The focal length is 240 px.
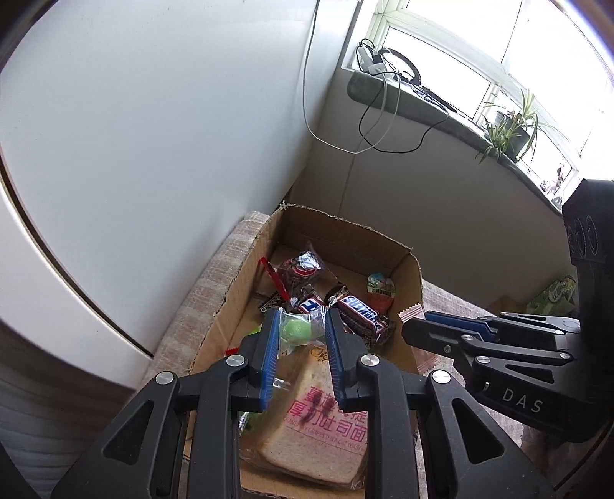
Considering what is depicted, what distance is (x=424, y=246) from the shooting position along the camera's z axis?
0.701 meters

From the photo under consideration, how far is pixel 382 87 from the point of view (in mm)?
437

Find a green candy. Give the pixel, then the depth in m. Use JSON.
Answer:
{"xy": [296, 330], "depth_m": 0.118}

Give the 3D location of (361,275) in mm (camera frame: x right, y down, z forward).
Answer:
(75, 27, 292)

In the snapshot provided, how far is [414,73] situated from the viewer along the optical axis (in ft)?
2.508

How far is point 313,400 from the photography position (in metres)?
0.154

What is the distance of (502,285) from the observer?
691 mm

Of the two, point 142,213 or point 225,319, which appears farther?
point 225,319

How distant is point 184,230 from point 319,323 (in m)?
0.147

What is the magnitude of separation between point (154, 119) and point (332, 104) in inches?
20.97

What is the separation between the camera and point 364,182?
2.055 ft

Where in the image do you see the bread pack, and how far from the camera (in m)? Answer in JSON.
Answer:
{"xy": [325, 430], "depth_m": 0.140}

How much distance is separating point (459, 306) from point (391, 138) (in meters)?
0.434

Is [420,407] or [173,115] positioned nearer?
[420,407]

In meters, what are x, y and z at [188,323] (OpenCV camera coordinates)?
(-0.115, 0.069, 0.211)

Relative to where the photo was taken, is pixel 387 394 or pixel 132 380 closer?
pixel 387 394

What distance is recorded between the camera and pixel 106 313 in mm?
116

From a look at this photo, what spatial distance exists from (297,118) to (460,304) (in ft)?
1.366

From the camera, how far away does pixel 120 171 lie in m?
0.095
